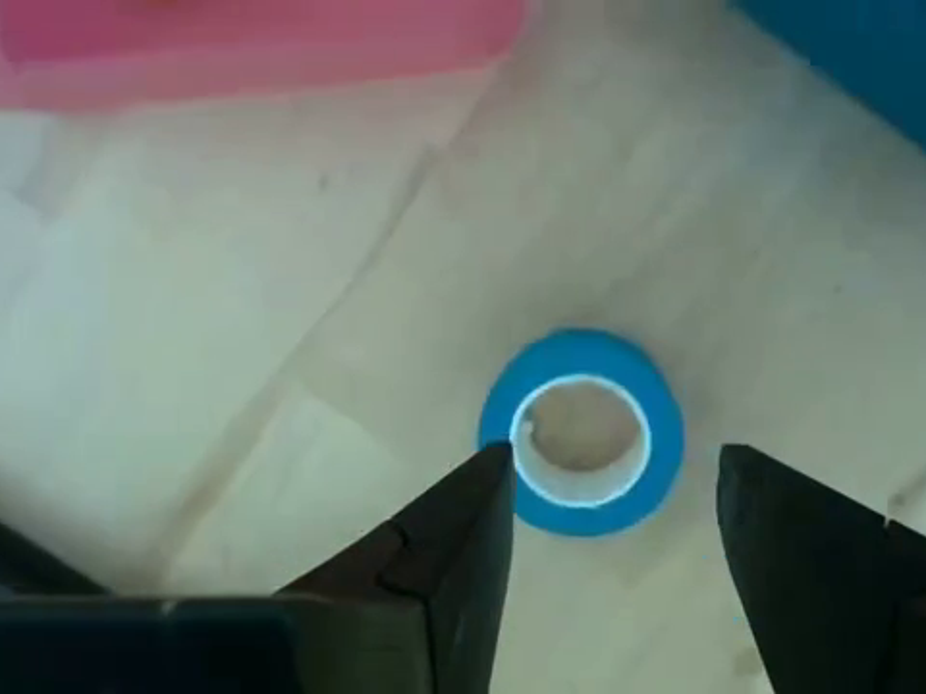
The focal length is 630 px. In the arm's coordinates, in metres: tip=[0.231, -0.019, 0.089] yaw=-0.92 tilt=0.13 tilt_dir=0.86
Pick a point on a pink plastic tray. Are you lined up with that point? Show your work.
Pink plastic tray: at (27, 54)
Where the gripper would land: (596, 364)
Offset right in the picture: about -0.175 m
Offset up in the picture: about 0.092 m
Picture right, in the arm's axes = (cos(yaw), sin(yaw)) = (cos(-0.92), sin(-0.92)) = (0.606, -0.796)
Picture up, in the arm's axes = (-sin(yaw), cos(yaw)) = (0.796, 0.606)
Move = offset right * picture right + offset up * picture up = -0.175 * (0.606, -0.796) + 0.092 * (0.796, 0.606) = (-0.033, 0.195) m
Target = tip + move = (0.231, -0.019) + (-0.033, 0.195) = (0.198, 0.176) m
Distance to move = sqrt((-0.033)^2 + 0.195^2) = 0.198 m
Lined up (within 0.02 m)? 0.198 >= 0.02, so no
